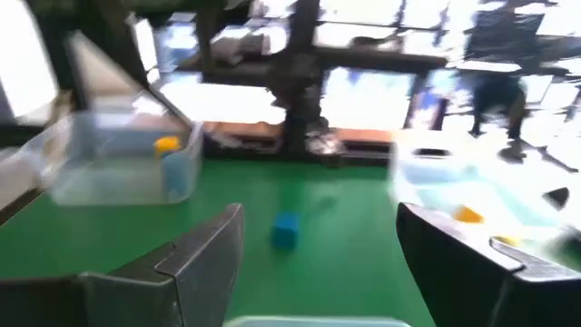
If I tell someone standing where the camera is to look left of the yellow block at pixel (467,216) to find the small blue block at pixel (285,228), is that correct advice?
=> Yes
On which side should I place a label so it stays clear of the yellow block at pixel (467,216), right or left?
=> Left
